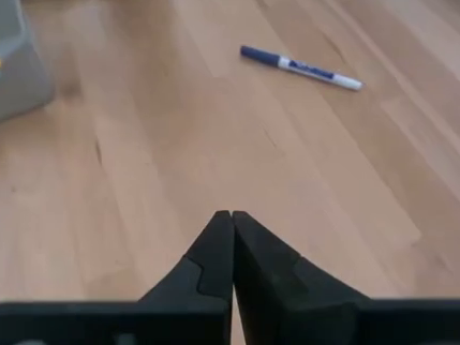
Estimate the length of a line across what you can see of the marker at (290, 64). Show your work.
True span ~ 14.1 cm
Endpoints: (241, 50), (362, 86)
Span in pixels = sqrt((362 - 241)**2 + (86 - 50)**2) = 126 px
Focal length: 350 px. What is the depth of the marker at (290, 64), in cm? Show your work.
Distance from the camera = focal length * true span / span in pixels = 350 * 14.1 / 126 = 39.2 cm
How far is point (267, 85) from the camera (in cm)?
39.0
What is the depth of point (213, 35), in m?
0.436
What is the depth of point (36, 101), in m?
0.397
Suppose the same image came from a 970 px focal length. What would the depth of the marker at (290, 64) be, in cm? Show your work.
Distance from the camera = focal length * true span / span in pixels = 970 * 14.1 / 126 = 108.5 cm
